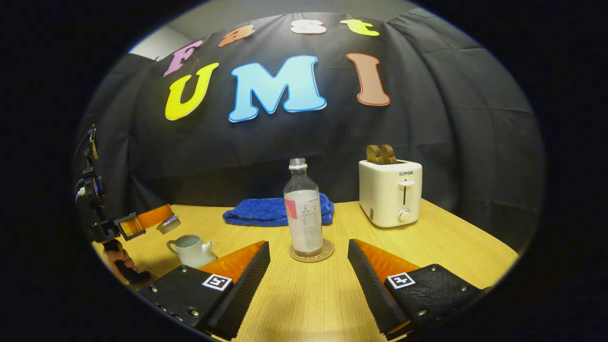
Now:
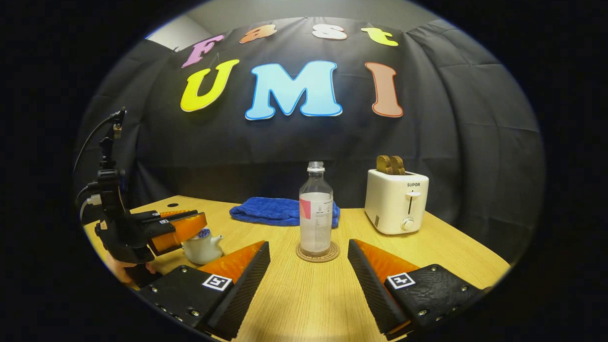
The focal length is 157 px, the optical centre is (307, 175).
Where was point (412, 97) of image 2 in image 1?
[398, 85]
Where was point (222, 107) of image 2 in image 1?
[205, 112]
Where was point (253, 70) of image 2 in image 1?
[233, 72]
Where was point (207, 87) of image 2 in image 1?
[189, 93]
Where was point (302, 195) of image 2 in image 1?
[286, 195]
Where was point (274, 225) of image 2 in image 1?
[267, 226]
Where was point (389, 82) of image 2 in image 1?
[373, 71]
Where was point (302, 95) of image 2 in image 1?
[284, 91]
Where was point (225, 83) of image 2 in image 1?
[206, 87]
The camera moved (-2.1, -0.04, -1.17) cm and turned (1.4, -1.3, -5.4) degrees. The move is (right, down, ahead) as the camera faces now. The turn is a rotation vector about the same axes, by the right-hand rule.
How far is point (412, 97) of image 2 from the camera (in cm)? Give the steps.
Same point in image 1: (398, 85)
Lens distortion: too large to triangulate
Estimated depth ≈ 45.0 cm
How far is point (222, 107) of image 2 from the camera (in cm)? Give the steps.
Same point in image 1: (205, 112)
Lens distortion: too large to triangulate
Estimated depth ≈ 49.7 cm
